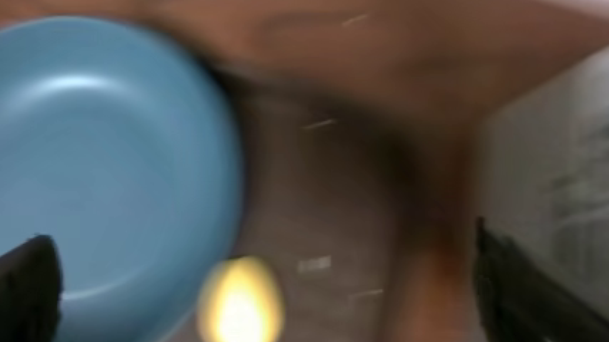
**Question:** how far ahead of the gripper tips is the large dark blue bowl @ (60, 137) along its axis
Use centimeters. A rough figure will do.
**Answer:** The large dark blue bowl @ (60, 137): 19cm.

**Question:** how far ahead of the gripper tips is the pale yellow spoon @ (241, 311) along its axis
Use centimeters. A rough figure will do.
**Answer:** The pale yellow spoon @ (241, 311): 12cm.

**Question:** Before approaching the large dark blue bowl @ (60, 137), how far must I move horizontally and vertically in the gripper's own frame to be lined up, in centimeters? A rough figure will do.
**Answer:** Move the gripper 13cm left and 7cm down.

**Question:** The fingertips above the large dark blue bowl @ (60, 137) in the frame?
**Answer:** No.

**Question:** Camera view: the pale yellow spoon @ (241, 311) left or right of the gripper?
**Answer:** Left, judging by the image.

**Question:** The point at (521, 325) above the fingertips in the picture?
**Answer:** No.

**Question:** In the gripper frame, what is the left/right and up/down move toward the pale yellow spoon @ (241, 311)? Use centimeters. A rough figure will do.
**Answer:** Move the gripper 1cm left and 15cm down.

